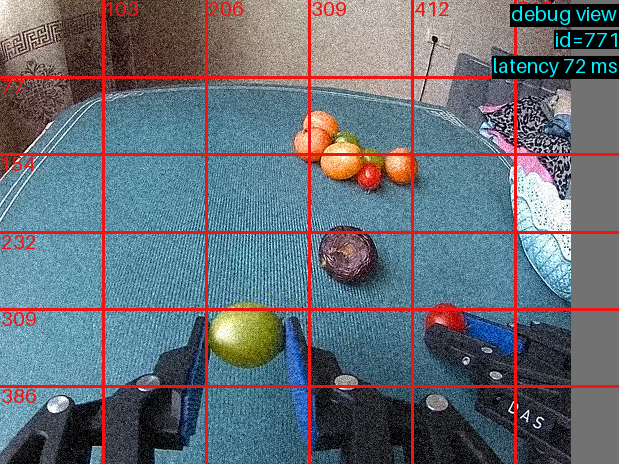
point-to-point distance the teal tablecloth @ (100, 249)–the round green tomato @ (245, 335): 15.5 cm
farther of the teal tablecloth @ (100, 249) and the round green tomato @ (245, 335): The teal tablecloth
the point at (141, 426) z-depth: 5.3 cm
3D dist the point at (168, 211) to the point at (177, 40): 133.7 cm
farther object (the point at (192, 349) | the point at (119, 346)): The point at (119, 346)
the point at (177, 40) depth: 114.9 cm
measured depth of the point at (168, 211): 23.4 cm
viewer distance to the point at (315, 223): 25.1 cm
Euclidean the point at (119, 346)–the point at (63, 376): 4.1 cm
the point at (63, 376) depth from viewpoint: 12.5 cm
